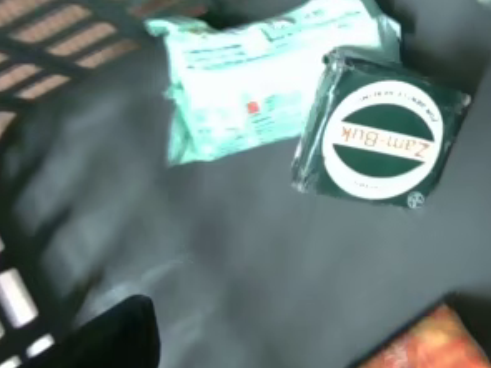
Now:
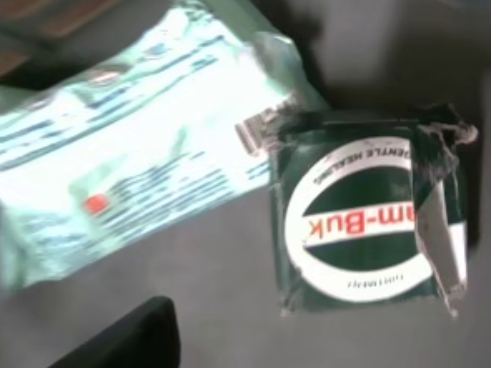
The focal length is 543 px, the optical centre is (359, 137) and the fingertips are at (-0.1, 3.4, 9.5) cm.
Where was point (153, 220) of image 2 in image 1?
[283, 130]
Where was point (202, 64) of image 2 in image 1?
[344, 27]
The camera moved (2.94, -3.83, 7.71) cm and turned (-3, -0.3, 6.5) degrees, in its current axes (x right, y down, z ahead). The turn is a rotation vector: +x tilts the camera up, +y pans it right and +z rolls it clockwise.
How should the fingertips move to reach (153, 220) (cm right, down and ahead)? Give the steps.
In image 1: (283, 130)
Lens distortion: small
Corrected for the turn = (283, 130) rotated by (3, 0.3, -6.5) degrees = (284, 110)
Shift in x = 284 - 153 = 131 px
Pixels from centre = 284 - 359 = -75 px
Depth = (focal length * move right - pixels from centre * move ahead) / shift = (543 * 2.94 - (-75) * 7.71) / 131 = (1596.42 - (-578.25)) / 131 = 2174.67 / 131 = 16.6 cm
Right of the camera = (x - centre x) * depth / focal length = (153 - 359) * 16.6 / 543 = -6.3 cm
Down from the camera = (y - centre y) * depth / focal length = (220 - 137) * 16.6 / 543 = 2.5 cm
From the fingertips = (right, down, depth) - fingertips = (-6.3, 2.5, 16.6) - (-0.1, 3.4, 9.5) = (-6.2, -0.9, 7.1) cm
Between the fingers? no
